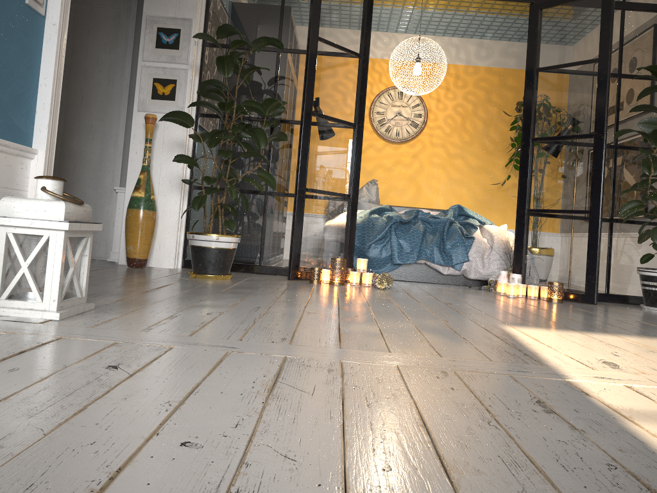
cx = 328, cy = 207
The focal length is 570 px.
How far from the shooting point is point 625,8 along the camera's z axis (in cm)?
451

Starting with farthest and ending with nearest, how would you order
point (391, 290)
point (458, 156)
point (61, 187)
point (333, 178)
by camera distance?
point (458, 156) → point (333, 178) → point (391, 290) → point (61, 187)

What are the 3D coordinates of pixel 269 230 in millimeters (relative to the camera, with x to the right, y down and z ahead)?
(-467, 181, 4464)

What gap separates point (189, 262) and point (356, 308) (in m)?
2.06

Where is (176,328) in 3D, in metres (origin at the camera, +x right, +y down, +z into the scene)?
(-0.50, 0.40, 1.88)

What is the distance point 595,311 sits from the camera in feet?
11.8

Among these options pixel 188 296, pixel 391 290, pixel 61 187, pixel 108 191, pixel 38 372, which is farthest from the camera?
pixel 108 191

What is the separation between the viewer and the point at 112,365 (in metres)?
1.35

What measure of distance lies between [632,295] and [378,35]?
4.38 meters

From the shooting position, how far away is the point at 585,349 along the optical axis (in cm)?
212

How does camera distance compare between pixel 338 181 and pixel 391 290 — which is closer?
pixel 391 290

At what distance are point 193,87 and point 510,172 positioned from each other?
4309 millimetres

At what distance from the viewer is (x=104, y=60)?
4772 mm

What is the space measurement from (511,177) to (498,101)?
970mm

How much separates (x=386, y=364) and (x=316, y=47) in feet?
9.81

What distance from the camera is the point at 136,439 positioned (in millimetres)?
906

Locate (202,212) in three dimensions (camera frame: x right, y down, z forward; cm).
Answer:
(-100, 4, 448)

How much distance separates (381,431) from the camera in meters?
1.04

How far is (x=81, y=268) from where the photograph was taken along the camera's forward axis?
2.10 meters

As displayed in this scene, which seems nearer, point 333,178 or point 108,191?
point 333,178

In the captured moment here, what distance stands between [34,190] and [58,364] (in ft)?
3.80

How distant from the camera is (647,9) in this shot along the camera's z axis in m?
4.50

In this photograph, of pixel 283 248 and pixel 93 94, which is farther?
pixel 93 94
